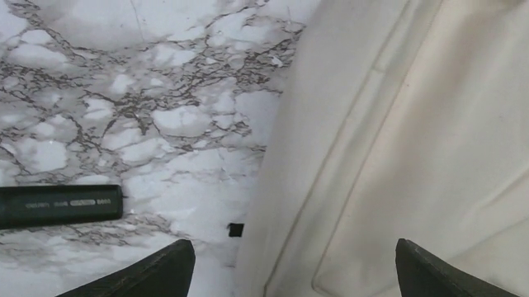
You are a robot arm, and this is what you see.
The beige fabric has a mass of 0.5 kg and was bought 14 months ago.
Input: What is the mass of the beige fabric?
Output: The beige fabric has a mass of 0.5 kg.
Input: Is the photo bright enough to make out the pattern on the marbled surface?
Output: Yes, there is enough light to see the marbled pattern clearly.
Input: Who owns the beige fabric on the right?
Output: Can't tell from the photo.
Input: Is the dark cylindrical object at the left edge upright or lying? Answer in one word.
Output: Lying
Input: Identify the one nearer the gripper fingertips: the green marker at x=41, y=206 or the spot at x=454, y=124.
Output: The spot at x=454, y=124
